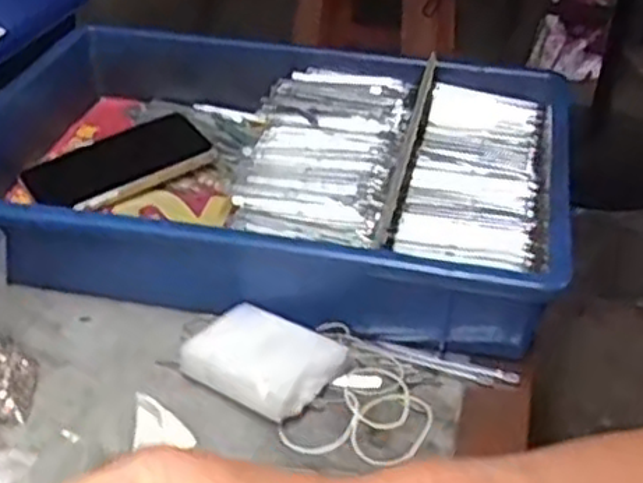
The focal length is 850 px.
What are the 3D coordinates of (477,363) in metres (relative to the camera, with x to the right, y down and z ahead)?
(0.095, 0.074, 0.522)

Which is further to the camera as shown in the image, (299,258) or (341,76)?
(341,76)

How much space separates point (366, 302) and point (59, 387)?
19.2 cm

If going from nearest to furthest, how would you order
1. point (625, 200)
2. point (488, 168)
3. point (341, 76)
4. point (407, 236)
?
point (407, 236), point (488, 168), point (341, 76), point (625, 200)

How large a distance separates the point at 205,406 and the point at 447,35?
4.819ft

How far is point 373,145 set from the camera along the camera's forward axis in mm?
636

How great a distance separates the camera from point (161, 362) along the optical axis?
0.529 m

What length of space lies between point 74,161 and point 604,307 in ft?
3.371

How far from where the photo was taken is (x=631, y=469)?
13.10 inches

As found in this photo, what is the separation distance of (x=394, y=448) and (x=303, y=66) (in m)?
0.359

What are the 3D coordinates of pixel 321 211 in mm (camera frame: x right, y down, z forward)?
(0, -21, 611)

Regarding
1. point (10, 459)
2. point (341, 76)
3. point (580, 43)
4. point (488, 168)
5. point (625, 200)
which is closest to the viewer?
point (10, 459)

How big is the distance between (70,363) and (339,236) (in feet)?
0.639

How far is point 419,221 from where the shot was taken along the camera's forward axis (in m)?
0.562

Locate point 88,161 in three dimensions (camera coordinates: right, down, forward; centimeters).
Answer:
(-19.4, -6.7, 71.3)

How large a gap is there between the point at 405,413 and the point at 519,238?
13.6 cm

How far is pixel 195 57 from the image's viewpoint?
73.8 centimetres

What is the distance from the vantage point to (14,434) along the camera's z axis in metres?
0.485

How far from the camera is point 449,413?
19.72 inches

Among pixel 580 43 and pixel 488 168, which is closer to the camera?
pixel 488 168

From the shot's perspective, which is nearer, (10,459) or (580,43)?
(10,459)

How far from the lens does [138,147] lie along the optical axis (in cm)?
70.5

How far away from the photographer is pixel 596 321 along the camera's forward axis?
143.6cm
